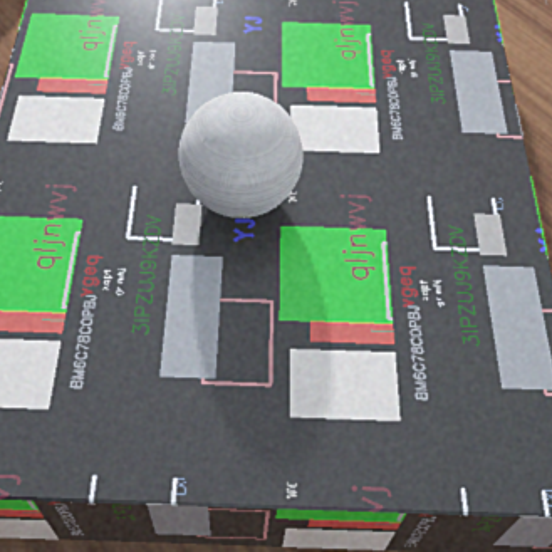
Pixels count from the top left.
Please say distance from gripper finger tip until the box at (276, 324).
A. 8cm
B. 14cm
B. 14cm
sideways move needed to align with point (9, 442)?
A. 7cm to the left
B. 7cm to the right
A. 7cm to the left
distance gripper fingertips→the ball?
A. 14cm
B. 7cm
A. 14cm
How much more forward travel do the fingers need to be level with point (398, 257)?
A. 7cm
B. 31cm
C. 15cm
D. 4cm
C. 15cm
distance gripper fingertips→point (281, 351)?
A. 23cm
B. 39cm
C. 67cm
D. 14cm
D. 14cm
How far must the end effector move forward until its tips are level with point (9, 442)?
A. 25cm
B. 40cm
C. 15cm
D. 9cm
D. 9cm
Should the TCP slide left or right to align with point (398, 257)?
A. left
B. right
B. right
